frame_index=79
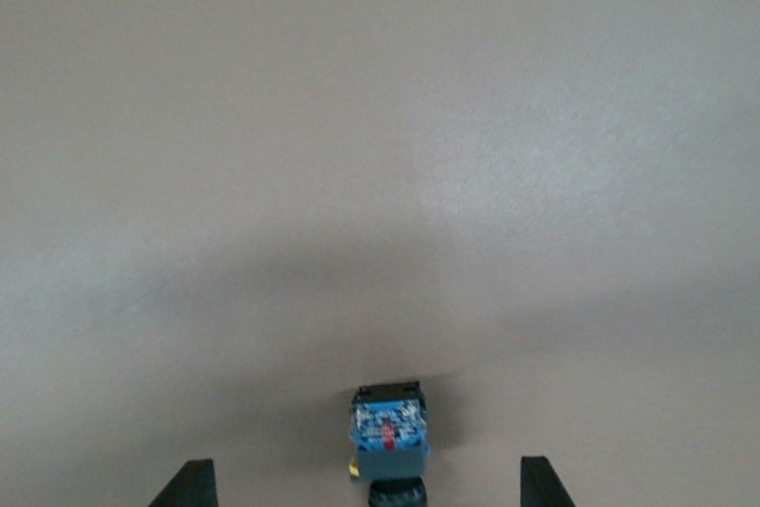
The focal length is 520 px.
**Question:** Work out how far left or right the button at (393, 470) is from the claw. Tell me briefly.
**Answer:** 0.7 cm right to line up with the button at (393, 470).

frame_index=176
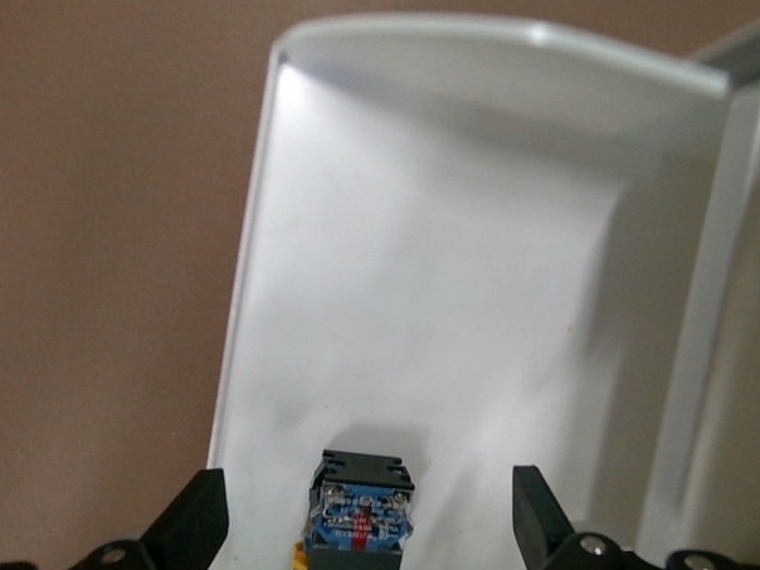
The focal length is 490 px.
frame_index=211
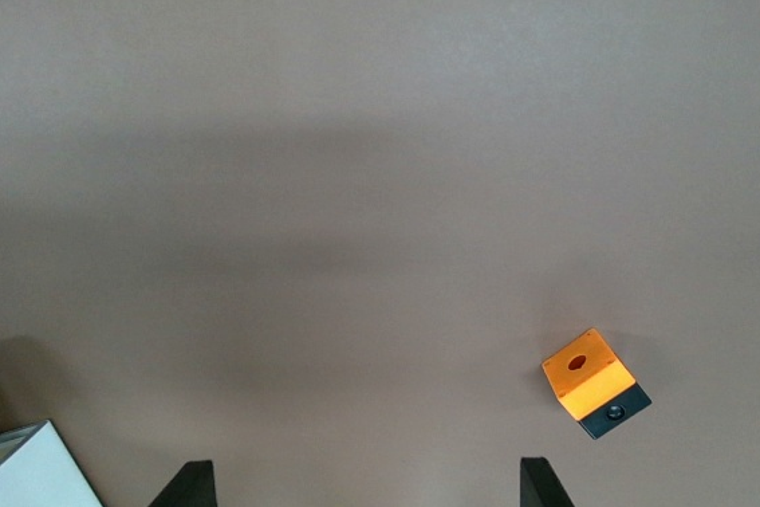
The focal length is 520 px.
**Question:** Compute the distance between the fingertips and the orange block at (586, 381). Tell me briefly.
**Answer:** The orange block at (586, 381) is 40.2 cm away.

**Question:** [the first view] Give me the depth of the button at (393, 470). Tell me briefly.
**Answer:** 24.5 cm or so.

